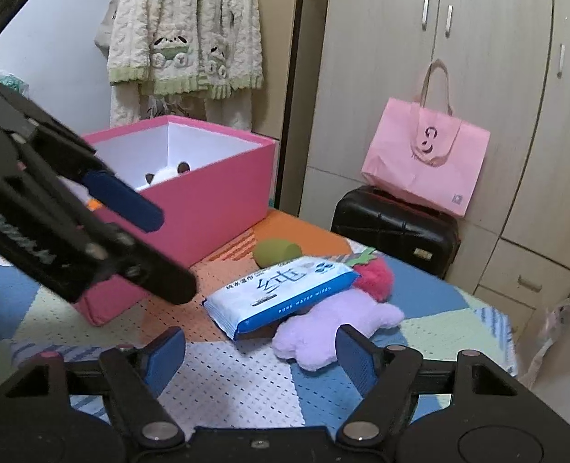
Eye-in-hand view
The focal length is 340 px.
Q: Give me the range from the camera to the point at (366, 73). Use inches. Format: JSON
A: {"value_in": 38.0}
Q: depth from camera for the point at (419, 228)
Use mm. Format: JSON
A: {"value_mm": 857}
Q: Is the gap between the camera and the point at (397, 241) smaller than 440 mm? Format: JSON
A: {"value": false}
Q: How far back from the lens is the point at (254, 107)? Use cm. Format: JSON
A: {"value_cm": 134.4}
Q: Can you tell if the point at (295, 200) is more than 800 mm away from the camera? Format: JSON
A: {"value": true}
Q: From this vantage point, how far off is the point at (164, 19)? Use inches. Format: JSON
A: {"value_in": 34.2}
